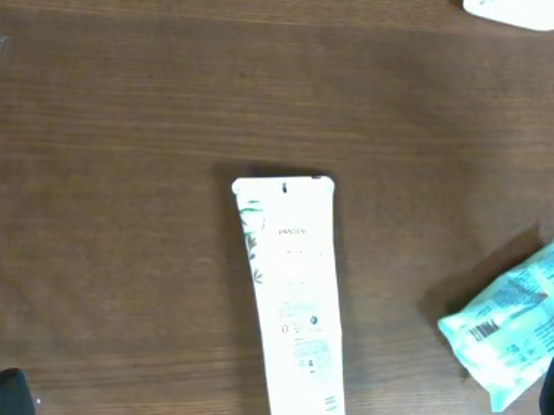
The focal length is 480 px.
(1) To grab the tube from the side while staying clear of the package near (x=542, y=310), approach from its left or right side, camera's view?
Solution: left
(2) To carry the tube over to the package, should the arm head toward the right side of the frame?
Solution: yes
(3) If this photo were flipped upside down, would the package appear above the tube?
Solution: yes
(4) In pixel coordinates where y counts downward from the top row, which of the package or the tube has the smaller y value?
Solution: the tube
